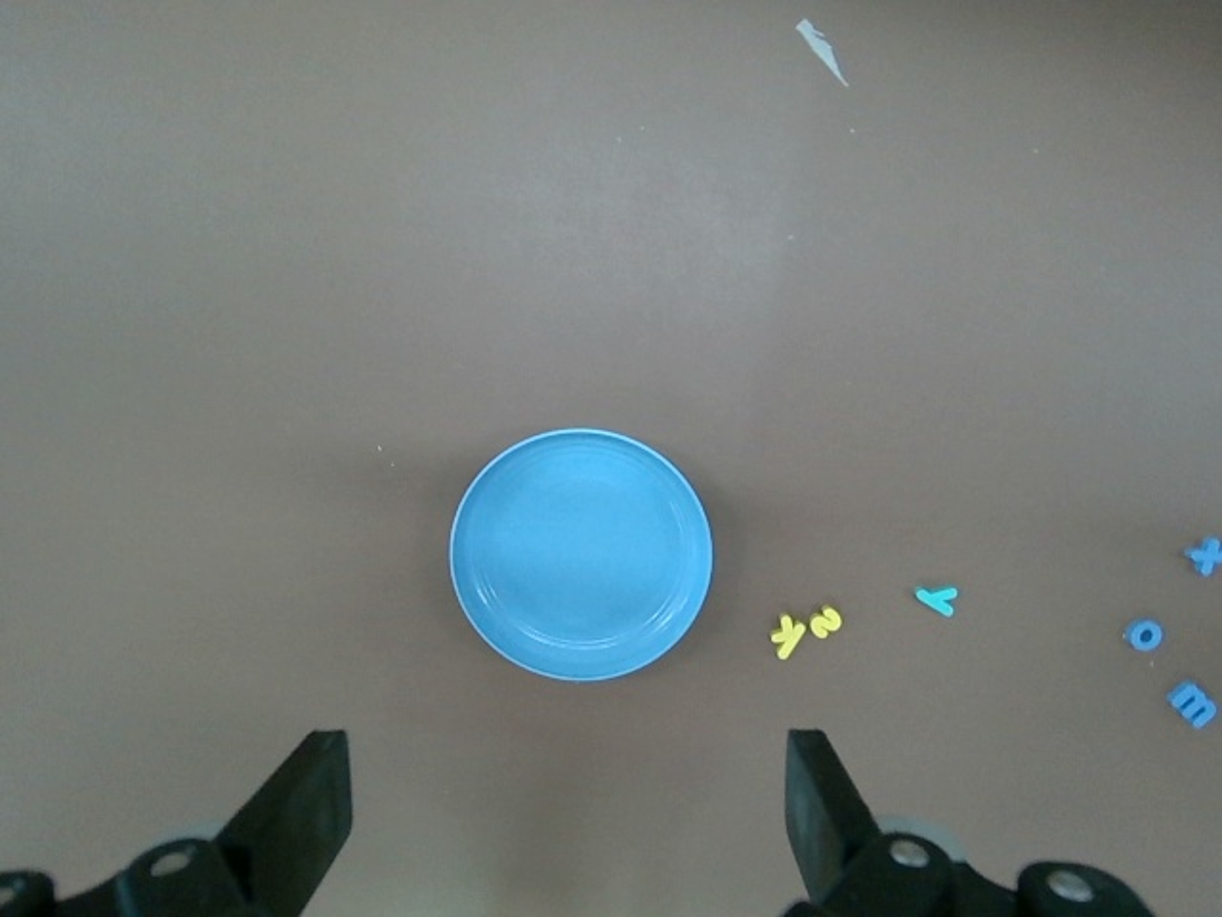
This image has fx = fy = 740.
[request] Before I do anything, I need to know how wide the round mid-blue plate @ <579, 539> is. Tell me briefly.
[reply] 7.7 inches
